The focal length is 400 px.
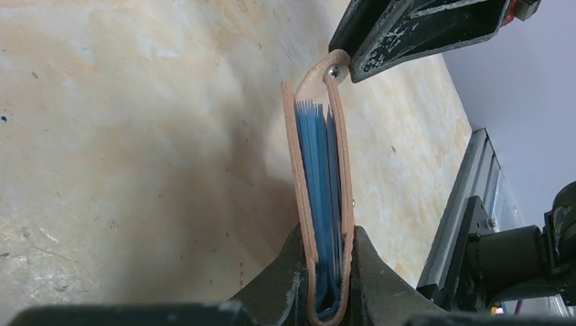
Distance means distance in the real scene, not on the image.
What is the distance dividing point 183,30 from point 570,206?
30.4cm

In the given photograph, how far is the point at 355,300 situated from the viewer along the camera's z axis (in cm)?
8.6

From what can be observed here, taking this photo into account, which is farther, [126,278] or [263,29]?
[263,29]

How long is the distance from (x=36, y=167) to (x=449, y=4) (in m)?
0.17

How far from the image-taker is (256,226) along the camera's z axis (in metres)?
0.17

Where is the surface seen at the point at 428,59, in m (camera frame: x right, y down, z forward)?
(0.167, -0.123, 0.460)

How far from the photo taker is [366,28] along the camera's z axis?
17.6 centimetres

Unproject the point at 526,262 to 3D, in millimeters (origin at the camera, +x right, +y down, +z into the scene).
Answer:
(198, 83, 305)

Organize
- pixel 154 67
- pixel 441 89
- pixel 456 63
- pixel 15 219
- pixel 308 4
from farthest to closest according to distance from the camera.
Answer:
pixel 456 63 → pixel 441 89 → pixel 308 4 → pixel 154 67 → pixel 15 219

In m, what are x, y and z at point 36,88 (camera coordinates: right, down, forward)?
(-0.072, -0.021, 0.122)

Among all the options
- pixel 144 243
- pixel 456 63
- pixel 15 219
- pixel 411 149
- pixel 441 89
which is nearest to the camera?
pixel 15 219

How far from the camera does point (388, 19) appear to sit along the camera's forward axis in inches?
6.58

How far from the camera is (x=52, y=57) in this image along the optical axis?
128 mm

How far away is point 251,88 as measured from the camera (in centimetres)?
19.6

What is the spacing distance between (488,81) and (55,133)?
1.941 ft

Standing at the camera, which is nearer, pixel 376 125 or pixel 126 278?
pixel 126 278

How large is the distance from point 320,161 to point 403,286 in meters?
0.04

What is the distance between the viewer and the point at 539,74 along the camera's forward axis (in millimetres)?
532

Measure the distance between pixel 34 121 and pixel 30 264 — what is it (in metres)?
0.04

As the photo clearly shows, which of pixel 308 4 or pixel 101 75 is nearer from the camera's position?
pixel 101 75

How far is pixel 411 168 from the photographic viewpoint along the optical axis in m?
0.32

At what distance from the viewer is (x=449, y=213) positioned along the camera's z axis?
36.6cm

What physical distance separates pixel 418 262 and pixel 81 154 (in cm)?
23.7
